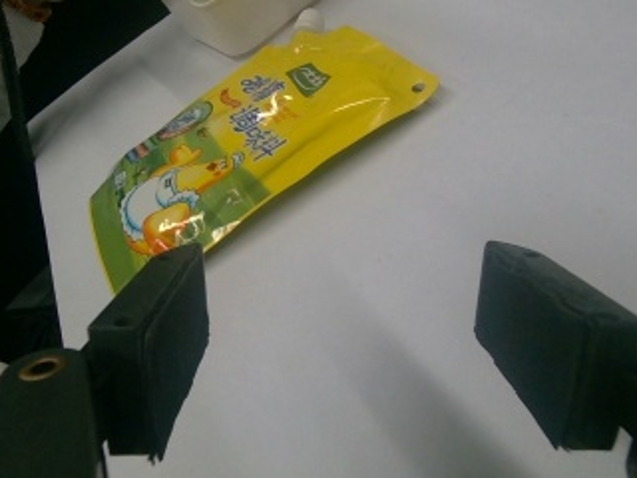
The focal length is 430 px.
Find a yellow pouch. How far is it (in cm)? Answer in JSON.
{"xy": [253, 128], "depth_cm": 25.1}
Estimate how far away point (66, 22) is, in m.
0.52
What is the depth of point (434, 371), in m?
0.15
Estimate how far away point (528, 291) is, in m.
0.08
